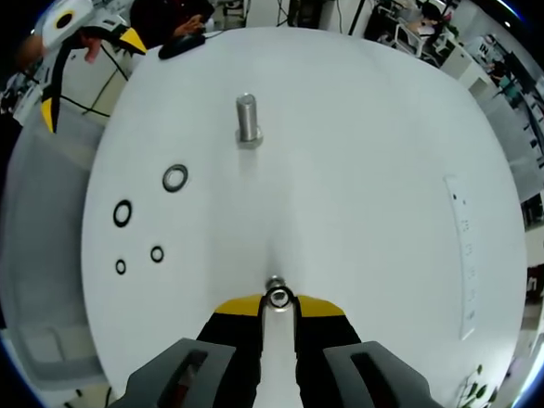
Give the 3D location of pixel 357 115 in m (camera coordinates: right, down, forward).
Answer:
(0.127, -0.133, 0.253)

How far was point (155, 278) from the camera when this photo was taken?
0.568 ft

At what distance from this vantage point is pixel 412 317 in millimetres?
168

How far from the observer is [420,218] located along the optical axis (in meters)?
0.208

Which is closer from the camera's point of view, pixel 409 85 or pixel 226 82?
pixel 226 82

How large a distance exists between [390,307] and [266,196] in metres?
0.192

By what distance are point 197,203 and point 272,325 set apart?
148mm

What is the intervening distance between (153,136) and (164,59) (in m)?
0.241

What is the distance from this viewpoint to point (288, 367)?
0.496ft

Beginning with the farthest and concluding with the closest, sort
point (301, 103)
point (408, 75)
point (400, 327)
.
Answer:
point (408, 75), point (301, 103), point (400, 327)

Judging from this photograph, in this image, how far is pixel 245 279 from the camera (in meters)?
0.180

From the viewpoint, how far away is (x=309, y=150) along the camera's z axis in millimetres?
227

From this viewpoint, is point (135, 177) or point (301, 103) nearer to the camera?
point (135, 177)

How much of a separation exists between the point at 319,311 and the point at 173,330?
0.169 m

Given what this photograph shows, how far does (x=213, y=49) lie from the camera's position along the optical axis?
11.83 inches

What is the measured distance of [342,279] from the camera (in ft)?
0.599

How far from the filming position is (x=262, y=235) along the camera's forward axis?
194mm

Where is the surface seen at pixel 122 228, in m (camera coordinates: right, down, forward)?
(-0.181, 0.028, 0.187)

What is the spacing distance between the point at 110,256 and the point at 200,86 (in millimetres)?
277

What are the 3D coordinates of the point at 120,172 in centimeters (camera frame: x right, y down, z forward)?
(-20.7, -4.6, 20.9)

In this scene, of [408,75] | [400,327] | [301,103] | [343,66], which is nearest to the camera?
[400,327]

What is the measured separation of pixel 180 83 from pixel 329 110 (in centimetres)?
24.6

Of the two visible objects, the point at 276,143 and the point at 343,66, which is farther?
the point at 343,66
